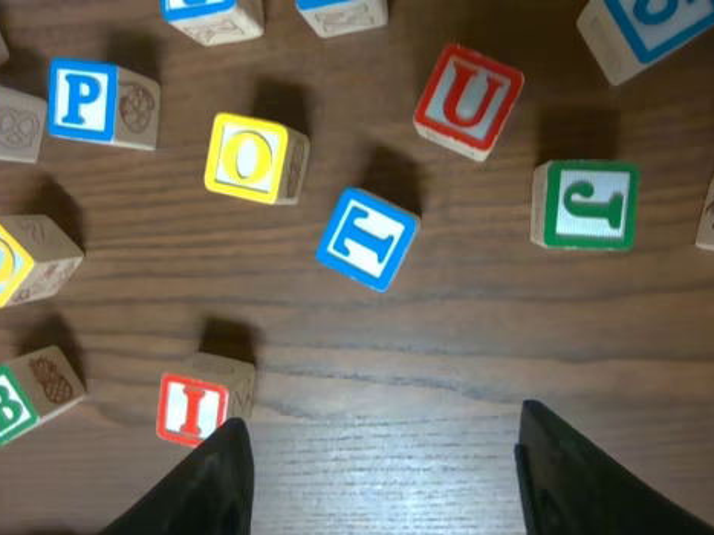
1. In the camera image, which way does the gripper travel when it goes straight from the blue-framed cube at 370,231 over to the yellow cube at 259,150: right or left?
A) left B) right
A
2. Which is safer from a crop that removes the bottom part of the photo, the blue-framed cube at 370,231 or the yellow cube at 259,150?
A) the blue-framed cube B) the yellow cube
B
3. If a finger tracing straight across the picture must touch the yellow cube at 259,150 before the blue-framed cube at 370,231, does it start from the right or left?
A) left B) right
A
